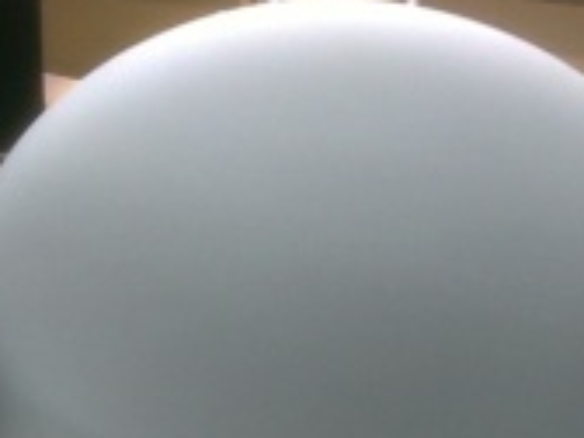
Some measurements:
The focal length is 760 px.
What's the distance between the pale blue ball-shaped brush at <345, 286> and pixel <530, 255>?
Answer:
1.6 cm
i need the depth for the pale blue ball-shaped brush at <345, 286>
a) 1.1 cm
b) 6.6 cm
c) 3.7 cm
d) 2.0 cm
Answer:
b) 6.6 cm
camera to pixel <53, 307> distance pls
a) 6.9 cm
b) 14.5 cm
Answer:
a) 6.9 cm
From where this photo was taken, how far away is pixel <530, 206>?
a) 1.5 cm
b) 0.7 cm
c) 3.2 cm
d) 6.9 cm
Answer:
d) 6.9 cm
